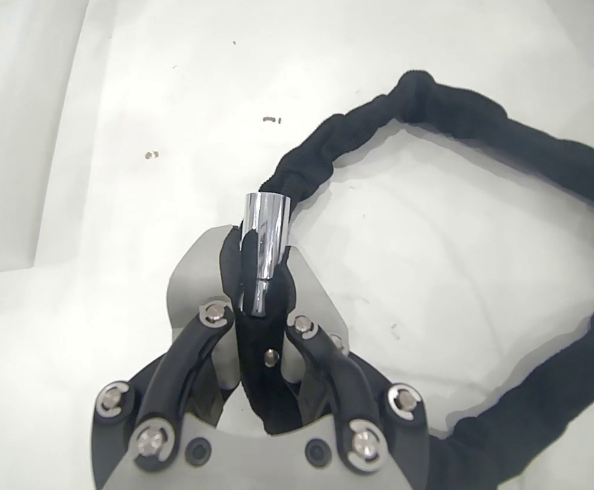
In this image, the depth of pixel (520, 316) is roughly 13.9 cm.
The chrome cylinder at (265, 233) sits 11.8 cm from the camera.
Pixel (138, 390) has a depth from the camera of 7.0 cm.
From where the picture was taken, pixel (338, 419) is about 6.3 cm away.
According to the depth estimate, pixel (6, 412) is 12.5 cm from the camera.
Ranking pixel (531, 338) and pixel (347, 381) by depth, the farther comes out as pixel (531, 338).
